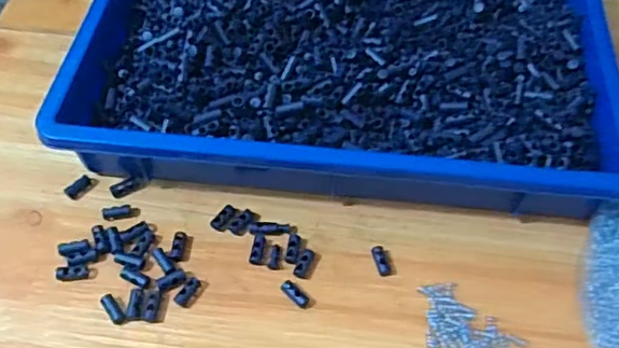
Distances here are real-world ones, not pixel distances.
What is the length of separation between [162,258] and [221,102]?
0.345 ft

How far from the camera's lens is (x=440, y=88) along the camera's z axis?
1.377 feet

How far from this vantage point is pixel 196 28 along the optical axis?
0.423m

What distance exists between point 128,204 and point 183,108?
7.4 centimetres

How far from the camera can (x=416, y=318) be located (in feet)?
1.207

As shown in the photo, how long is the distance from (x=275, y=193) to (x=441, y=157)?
0.375ft

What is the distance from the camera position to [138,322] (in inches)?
14.38

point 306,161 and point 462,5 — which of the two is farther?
point 462,5

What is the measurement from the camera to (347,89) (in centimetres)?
41.6

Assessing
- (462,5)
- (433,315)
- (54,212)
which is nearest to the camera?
(433,315)

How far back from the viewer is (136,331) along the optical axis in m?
0.363

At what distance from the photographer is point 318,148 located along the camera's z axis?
1.282 feet

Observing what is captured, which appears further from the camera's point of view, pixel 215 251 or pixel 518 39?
pixel 518 39

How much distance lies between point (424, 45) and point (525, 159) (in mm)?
113

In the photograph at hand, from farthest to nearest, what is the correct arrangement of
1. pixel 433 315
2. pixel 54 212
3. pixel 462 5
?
pixel 462 5
pixel 54 212
pixel 433 315

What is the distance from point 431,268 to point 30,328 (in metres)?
0.245

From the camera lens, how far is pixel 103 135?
0.392m

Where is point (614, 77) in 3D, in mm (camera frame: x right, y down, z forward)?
(202, -64, 409)

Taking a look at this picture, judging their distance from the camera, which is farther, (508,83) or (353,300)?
(508,83)

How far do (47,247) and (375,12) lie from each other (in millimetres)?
279

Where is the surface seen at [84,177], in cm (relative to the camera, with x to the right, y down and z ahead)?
(-15.2, 0.2, 41.9)

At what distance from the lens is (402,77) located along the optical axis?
43.0 centimetres

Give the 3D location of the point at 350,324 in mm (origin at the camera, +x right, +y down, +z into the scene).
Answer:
(24, 90, 368)
